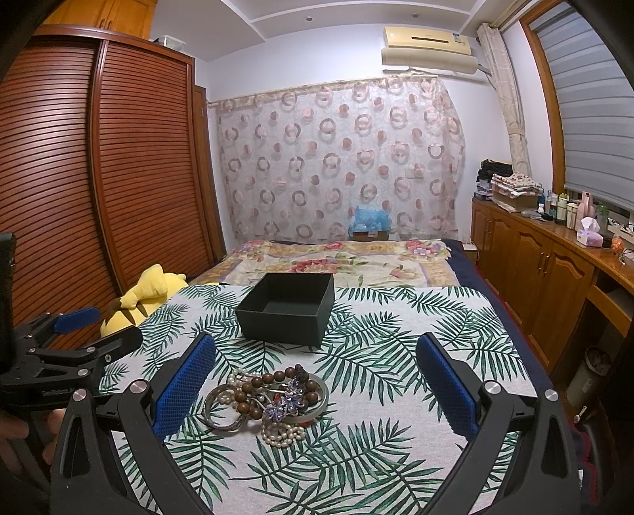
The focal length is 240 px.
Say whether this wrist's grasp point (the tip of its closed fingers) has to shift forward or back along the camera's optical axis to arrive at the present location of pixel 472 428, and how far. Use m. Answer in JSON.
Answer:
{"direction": "back", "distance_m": 0.076}

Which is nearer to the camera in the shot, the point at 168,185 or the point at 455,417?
the point at 455,417

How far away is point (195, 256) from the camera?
1.355m

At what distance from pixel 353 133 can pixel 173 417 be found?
7.395 ft

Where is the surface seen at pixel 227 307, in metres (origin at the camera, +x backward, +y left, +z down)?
(-0.469, 0.180, 0.081)

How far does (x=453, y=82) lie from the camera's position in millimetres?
1469

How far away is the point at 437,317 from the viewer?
0.364 metres

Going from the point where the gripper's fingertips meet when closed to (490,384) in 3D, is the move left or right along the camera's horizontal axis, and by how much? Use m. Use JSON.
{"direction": "right", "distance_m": 0.061}

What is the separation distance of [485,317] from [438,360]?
34.5cm

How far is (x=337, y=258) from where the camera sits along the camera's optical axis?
55.83 inches

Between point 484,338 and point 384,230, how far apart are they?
1854 millimetres

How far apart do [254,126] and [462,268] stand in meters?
2.119

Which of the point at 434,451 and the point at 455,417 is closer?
the point at 455,417

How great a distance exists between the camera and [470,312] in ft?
1.163

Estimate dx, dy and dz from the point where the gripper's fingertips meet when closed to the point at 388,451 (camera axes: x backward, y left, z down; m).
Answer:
(-0.054, -0.071, 0.145)

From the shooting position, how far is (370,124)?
1845 millimetres

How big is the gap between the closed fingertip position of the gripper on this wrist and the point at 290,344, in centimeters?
24.2

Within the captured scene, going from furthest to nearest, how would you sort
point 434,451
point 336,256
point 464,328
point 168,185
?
point 336,256 > point 168,185 > point 464,328 > point 434,451

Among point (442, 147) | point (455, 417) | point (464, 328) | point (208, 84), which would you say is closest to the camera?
point (455, 417)

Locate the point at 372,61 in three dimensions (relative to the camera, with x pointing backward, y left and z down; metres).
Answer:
(-1.583, -0.512, -1.865)

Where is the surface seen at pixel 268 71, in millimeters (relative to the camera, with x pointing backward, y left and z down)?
(-1792, 460, -1918)

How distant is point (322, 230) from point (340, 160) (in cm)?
68.5

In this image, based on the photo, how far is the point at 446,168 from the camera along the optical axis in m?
1.810

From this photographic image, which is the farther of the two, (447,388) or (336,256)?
(336,256)

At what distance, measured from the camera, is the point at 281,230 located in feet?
7.821

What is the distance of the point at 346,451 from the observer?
191 mm

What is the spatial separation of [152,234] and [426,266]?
1.411 metres
